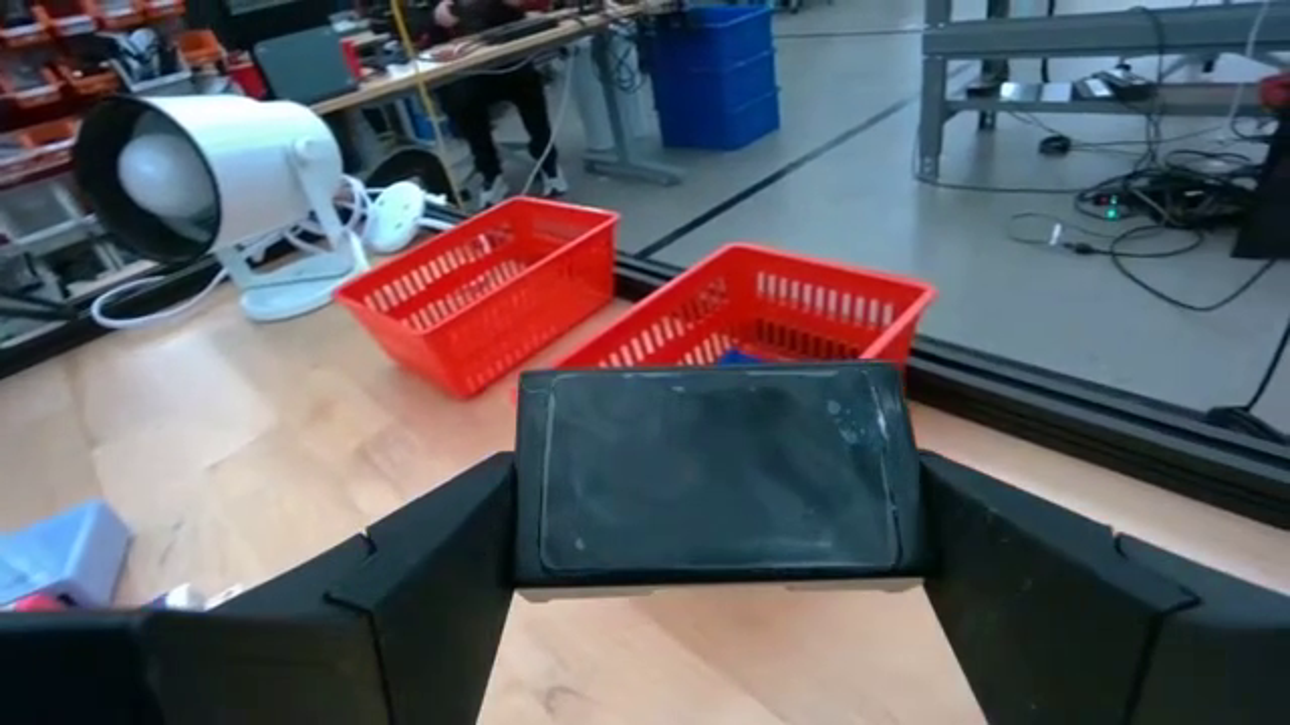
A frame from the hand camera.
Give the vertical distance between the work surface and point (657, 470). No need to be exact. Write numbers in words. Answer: Six inches
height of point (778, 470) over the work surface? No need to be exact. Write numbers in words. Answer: Five inches
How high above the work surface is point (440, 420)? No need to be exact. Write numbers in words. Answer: Zero inches
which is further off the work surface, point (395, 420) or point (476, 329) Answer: Point (476, 329)
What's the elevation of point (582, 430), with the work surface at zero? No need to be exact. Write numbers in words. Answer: Six inches
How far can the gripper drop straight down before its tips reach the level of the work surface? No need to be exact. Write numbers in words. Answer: Five inches
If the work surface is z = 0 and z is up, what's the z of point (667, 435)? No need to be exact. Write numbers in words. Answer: Six inches
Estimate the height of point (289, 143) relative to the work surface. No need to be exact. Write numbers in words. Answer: Five inches
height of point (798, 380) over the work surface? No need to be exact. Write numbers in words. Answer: Six inches
